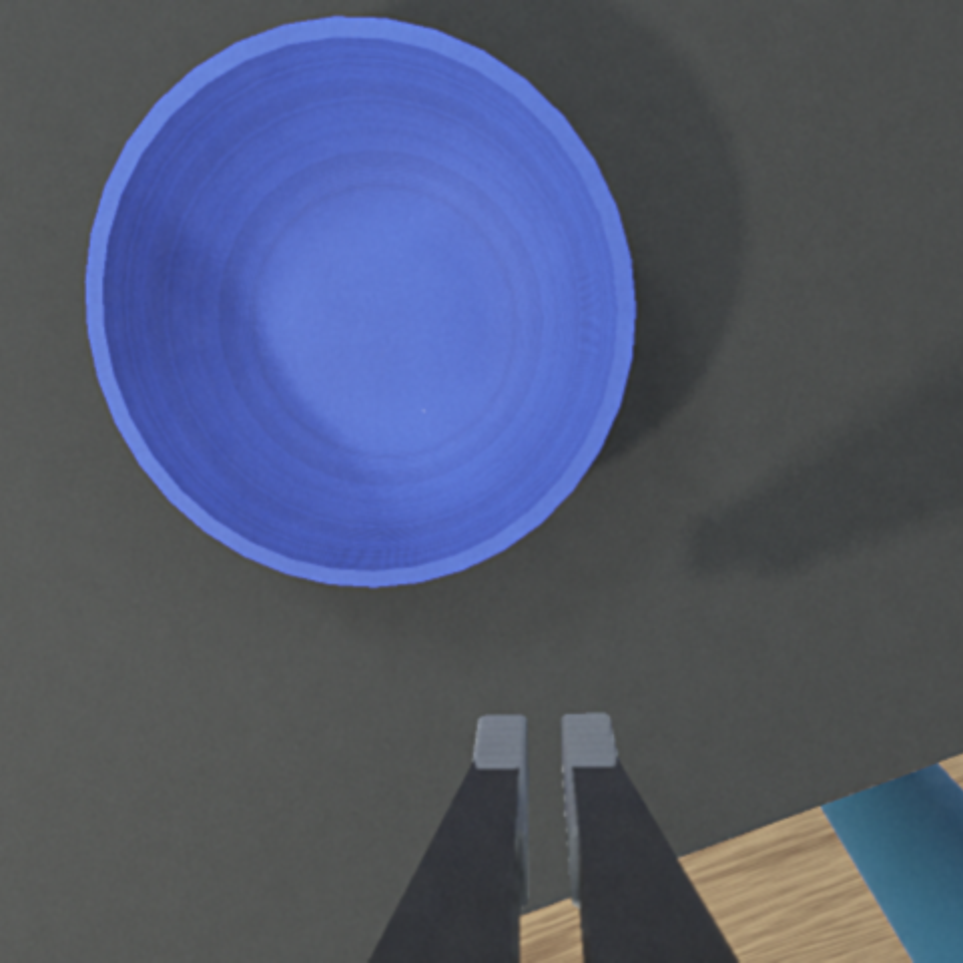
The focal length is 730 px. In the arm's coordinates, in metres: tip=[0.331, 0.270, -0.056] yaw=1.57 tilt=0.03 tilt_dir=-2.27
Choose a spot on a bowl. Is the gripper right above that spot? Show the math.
Bowl: at (360, 301)
Where the gripper would land: (546, 644)
Gap right in the picture ≈ -0.036 m
Gap up in the picture ≈ 0.078 m
Picture right, in the arm's axes = (cos(yaw), sin(yaw)) = (cos(1.57), sin(1.57)) = (0.001, 1.000)
Picture up, in the arm's axes = (-sin(yaw), cos(yaw)) = (-1.000, 0.001)
Move = gap right * picture right + gap up * picture up = -0.036 * (0.001, 1.000) + 0.078 * (-1.000, 0.001) = (-0.078, -0.036) m
Goal = tip + move = (0.331, 0.270) + (-0.078, -0.036) = (0.253, 0.234) m
Length of the move = sqrt((-0.078)^2 + (-0.036)^2) = 0.086 m
Lined up (within 0.02 m)? 0.086 >= 0.02, so no
